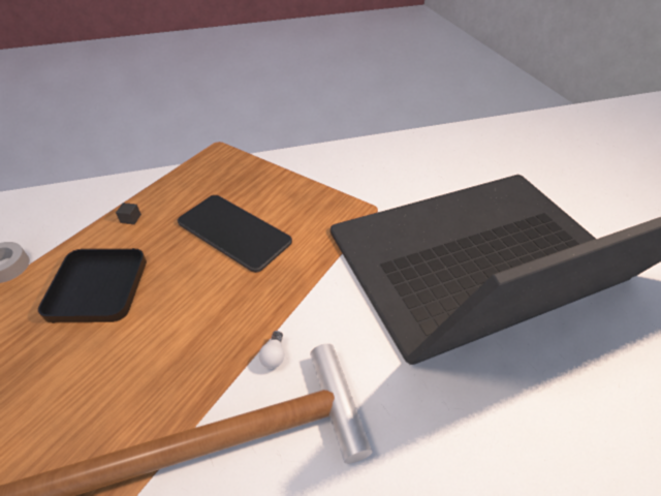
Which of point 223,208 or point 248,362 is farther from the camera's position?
point 223,208

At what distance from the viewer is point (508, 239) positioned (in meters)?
0.57

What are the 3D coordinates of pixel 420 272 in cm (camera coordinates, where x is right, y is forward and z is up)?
(11.2, 52.4, -3.0)

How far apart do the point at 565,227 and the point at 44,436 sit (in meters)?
0.65

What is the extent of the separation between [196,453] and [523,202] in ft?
1.75

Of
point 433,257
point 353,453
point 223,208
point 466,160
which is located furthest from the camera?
point 466,160

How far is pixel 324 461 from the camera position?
1.262ft

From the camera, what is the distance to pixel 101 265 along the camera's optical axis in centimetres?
53.6

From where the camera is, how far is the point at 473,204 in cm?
61.7

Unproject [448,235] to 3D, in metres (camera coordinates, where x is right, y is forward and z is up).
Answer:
(0.159, 0.572, 0.017)

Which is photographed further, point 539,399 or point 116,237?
point 116,237

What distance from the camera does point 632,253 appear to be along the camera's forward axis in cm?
36.3

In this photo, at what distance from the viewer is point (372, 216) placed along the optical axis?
23.40 inches

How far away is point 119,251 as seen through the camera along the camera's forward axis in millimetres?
543

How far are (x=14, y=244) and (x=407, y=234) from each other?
503mm

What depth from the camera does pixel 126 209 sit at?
1.907ft

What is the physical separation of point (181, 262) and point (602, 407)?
499 mm

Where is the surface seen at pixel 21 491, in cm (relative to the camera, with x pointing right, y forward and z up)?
(-24.8, 34.1, -19.5)

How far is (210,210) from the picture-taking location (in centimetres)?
60.3

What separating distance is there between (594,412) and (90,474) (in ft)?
1.53

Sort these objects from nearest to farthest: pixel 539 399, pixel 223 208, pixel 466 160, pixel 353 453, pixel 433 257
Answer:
1. pixel 353 453
2. pixel 539 399
3. pixel 433 257
4. pixel 223 208
5. pixel 466 160

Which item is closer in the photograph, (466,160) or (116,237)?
(116,237)

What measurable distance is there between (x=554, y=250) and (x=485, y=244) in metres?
0.09
